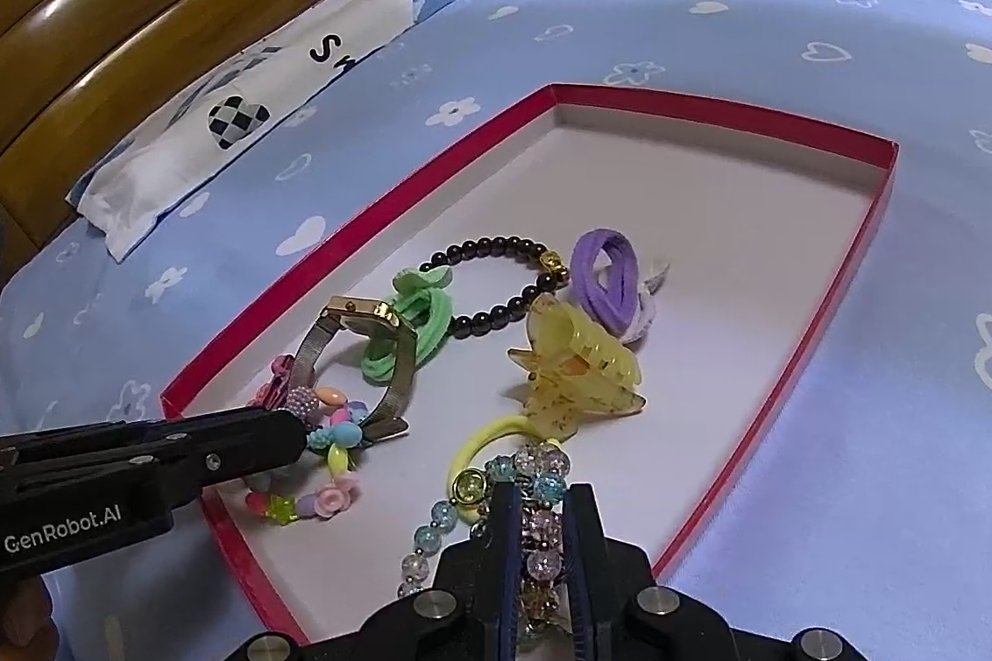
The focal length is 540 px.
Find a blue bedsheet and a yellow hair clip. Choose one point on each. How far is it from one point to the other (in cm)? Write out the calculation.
Blue bedsheet: at (983, 483), depth ~ 11.6 cm
Yellow hair clip: at (574, 361), depth ~ 15.2 cm
Difference across the image ~ 13.0 cm
Depth difference = 15.2 - 11.6 = 3.6 cm
Total distance = sqrt(difference across the image**2 + depth difference**2) = sqrt(13.0**2 + 3.6**2) = 13.5 cm
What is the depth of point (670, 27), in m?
0.379
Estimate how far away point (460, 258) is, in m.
0.252
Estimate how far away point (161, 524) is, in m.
0.102
